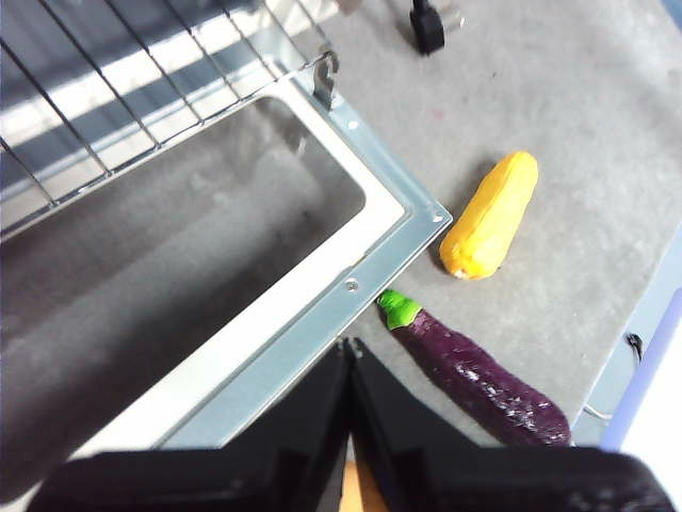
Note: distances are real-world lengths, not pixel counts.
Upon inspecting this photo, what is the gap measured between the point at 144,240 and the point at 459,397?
0.22 metres

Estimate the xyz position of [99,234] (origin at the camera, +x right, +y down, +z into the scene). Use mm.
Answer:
(-135, -12, 263)

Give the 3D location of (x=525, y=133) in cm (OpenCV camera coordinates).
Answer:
(16.1, -11.2, 44.3)

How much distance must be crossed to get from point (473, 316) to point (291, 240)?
0.489ft

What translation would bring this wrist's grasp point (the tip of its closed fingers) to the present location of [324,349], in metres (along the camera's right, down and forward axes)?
(-0.014, 0.019, 0.131)

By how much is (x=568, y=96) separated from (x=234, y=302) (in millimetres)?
399

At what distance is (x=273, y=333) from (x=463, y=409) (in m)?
0.16

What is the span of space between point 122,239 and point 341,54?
0.21 m

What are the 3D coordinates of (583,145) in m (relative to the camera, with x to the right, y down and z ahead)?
(0.230, -0.109, 0.478)

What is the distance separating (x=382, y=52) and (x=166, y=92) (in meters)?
0.20

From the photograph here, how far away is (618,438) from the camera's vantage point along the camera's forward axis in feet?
1.30

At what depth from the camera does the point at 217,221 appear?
29.3 cm

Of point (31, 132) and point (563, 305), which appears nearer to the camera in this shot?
point (31, 132)

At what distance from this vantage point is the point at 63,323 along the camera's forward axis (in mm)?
244

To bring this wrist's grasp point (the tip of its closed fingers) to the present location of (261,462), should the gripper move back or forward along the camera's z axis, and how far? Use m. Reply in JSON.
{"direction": "back", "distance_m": 0.068}

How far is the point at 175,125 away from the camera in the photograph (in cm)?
25.3

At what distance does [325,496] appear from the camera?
0.09 meters

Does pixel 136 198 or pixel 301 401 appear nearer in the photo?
pixel 301 401

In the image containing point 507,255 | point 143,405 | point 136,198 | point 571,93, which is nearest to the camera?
point 143,405

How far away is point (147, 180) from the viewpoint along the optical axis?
0.28m

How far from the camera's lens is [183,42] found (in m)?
0.27

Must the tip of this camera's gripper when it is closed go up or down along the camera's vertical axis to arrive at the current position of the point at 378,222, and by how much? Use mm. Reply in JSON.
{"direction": "up", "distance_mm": 50}

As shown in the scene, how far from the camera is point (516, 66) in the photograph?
463mm

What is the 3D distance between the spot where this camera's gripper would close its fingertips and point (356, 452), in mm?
20

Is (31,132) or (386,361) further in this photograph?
(386,361)

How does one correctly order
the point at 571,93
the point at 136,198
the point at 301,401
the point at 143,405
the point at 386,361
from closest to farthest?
the point at 301,401
the point at 143,405
the point at 136,198
the point at 386,361
the point at 571,93

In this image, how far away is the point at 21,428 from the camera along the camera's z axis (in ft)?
0.74
